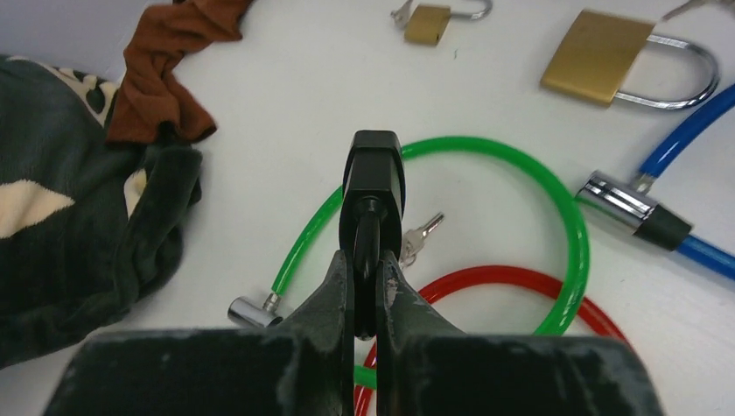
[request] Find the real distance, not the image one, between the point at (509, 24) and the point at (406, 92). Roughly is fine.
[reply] 4in
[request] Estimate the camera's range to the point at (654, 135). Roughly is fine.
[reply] 10in
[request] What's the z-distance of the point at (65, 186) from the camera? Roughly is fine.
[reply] 13in
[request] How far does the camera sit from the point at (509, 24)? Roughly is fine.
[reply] 12in
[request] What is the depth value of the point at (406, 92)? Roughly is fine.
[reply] 13in
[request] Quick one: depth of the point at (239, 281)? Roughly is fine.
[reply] 13in
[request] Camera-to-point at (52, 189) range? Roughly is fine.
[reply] 13in
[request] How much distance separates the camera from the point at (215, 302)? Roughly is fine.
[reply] 13in
